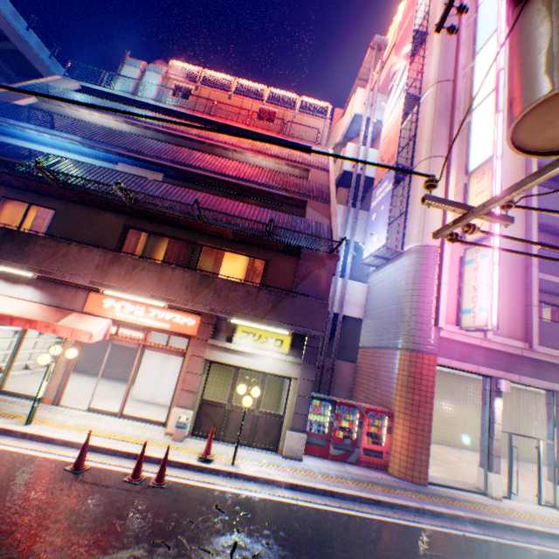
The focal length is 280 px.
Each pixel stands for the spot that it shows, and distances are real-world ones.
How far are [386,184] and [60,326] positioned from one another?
15350 mm

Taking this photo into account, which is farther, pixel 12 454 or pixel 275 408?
pixel 275 408

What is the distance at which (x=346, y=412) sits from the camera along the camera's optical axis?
1092cm

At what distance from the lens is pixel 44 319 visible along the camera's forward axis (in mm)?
9312

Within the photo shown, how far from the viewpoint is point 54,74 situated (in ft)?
95.3

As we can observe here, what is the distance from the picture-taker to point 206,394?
41.1 ft

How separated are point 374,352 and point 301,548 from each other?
924cm

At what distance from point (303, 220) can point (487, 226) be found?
22.9 feet

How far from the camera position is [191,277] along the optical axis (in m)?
9.59

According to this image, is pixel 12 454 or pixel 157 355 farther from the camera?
pixel 157 355

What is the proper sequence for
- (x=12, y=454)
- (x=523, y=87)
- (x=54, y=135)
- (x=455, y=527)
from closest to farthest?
(x=523, y=87) < (x=12, y=454) < (x=455, y=527) < (x=54, y=135)

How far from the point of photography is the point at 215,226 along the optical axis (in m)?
10.4

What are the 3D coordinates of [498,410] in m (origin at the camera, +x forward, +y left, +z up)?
(10.74, -8.41, -5.05)

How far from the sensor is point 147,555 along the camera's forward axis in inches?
181

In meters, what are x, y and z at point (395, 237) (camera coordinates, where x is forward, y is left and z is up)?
(14.31, -5.93, 2.17)

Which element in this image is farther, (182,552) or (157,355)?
(157,355)

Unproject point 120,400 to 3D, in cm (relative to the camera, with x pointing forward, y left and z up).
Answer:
(1187, 673, -514)

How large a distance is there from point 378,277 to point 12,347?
57.4 feet

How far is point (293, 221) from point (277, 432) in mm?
7942

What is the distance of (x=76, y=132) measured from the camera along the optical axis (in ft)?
42.0

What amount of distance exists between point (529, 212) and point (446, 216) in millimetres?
4143

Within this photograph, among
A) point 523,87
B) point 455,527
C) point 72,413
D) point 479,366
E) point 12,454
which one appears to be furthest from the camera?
point 479,366

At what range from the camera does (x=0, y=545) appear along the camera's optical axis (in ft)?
13.8
